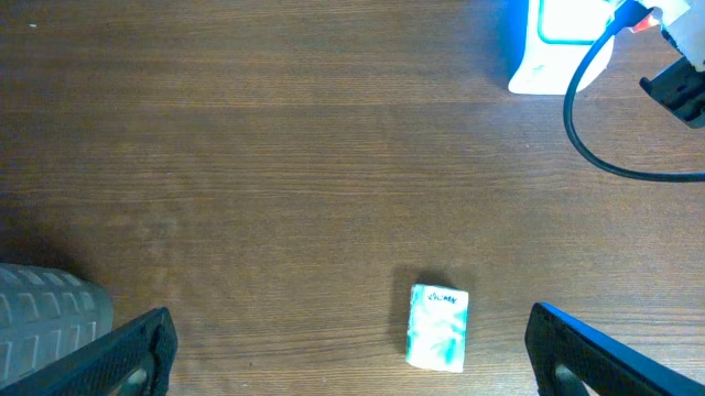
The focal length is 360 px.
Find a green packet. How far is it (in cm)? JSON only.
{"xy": [438, 303], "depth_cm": 34.6}
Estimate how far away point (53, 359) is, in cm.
26.2
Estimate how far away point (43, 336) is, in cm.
25.3
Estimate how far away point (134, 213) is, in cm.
38.4
